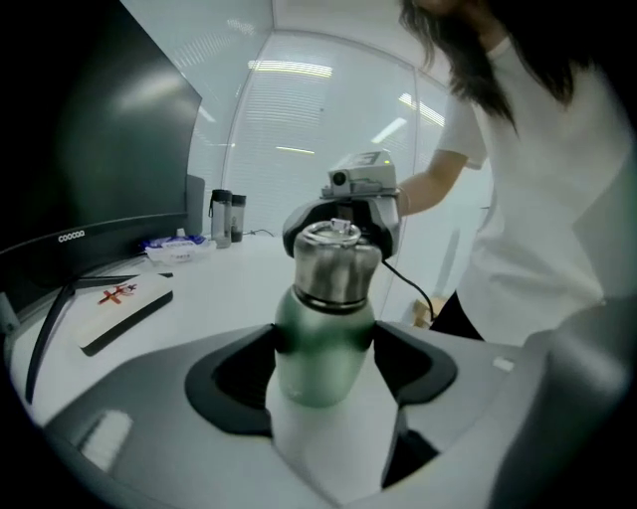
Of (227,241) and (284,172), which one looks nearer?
(227,241)

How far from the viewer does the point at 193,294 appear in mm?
206

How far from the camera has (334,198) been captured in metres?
0.183

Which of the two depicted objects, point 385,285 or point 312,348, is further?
point 385,285

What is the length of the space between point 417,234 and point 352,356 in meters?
1.126

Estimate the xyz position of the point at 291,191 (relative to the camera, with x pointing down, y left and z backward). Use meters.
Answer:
(-0.351, 0.165, -0.809)

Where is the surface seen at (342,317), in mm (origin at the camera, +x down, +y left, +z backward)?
(39, -14, -86)

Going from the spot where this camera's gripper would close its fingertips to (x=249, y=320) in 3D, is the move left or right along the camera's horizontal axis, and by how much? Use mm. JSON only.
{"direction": "left", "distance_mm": 106}

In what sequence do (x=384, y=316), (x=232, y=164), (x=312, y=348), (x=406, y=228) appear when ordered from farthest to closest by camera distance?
1. (x=384, y=316)
2. (x=406, y=228)
3. (x=232, y=164)
4. (x=312, y=348)

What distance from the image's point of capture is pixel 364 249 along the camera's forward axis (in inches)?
3.22

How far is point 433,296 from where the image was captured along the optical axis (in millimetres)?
1177

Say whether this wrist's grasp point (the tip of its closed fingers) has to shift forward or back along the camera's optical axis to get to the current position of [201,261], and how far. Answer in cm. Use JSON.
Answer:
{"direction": "forward", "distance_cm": 22.6}

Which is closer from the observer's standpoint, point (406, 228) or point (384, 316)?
point (406, 228)

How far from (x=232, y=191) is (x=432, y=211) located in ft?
4.418

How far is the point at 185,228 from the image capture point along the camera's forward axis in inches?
17.57

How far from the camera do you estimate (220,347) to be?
0.204ft

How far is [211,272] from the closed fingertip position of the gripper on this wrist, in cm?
31.2

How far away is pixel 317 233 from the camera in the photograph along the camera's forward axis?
0.087 m

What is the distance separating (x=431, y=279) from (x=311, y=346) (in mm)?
1418

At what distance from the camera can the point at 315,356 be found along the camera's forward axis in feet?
0.288

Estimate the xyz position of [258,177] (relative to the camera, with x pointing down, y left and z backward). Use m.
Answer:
(-0.426, 0.348, -0.757)

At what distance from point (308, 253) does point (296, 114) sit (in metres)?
1.002

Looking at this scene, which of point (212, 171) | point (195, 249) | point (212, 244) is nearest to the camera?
point (195, 249)

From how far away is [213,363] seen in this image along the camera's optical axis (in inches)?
1.91

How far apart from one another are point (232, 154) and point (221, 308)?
0.889 m

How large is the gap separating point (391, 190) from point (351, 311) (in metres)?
0.151

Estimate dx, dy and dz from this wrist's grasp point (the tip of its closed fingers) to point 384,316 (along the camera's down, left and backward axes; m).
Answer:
(0.475, -0.523, -1.016)
